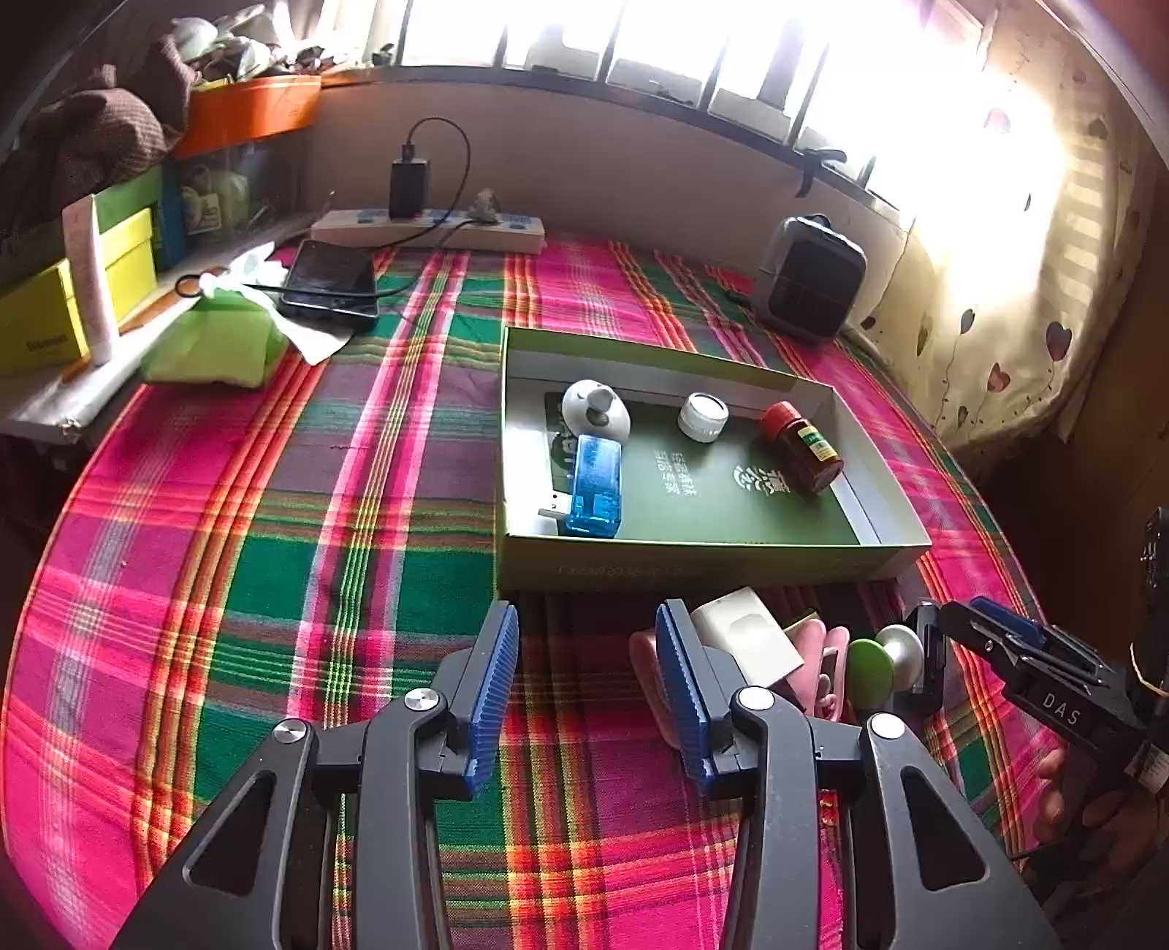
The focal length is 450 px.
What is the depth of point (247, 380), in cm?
20.3
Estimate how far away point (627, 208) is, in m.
0.519
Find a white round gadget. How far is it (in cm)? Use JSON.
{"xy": [596, 408], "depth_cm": 22.6}
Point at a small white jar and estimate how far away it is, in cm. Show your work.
Location: (703, 416)
Endpoints: (681, 407), (723, 428)
Apparent span = √((723 - 681)² + (428 - 407)²) = 47 px
True span ≈ 2.8 cm
Depth = focal length · true span / apparent span = 450 · 2.8 / 47 = 26.8 cm
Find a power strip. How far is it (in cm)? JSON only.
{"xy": [432, 226], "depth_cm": 37.9}
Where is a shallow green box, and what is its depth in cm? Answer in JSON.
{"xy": [695, 566], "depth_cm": 17.2}
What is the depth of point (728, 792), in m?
0.064
